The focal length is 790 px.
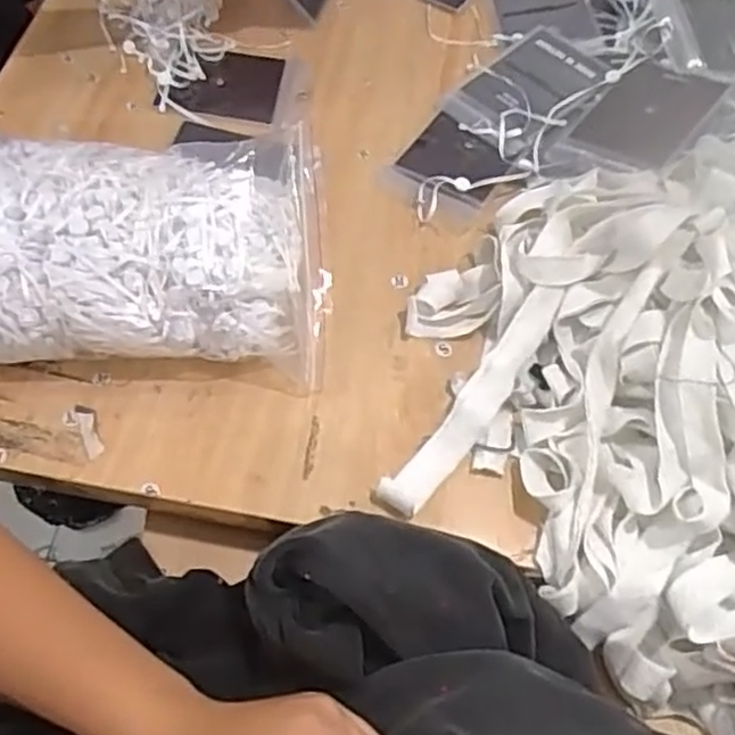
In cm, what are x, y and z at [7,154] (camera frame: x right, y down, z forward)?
(-23.0, -13.6, 48.5)

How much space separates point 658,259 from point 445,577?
22.8 cm

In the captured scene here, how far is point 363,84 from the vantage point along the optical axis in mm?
664

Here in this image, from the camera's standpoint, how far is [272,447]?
48.9 cm

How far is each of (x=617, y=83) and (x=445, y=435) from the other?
348 mm

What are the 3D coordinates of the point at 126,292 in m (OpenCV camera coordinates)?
(-0.142, -0.044, 0.457)

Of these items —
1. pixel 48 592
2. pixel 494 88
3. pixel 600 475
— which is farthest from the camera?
pixel 494 88

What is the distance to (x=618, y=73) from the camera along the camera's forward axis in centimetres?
64.6

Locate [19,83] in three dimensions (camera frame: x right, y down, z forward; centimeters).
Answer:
(-28.7, -23.5, 62.5)

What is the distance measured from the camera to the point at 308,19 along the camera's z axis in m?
0.69

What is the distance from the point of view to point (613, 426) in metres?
0.48

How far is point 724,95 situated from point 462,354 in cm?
29.6

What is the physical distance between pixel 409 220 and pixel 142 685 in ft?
1.19

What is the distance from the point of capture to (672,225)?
0.47 meters

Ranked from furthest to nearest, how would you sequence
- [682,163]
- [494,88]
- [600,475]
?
[494,88]
[682,163]
[600,475]

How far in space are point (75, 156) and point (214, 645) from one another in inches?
12.12

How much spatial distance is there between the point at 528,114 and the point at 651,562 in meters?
0.36

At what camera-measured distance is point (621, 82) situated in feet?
2.11

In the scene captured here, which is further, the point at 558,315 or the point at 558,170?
the point at 558,170

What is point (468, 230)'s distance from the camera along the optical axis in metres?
0.59

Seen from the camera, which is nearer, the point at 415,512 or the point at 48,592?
the point at 48,592

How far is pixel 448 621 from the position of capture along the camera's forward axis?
41.1 cm

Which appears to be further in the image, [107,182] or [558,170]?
[558,170]
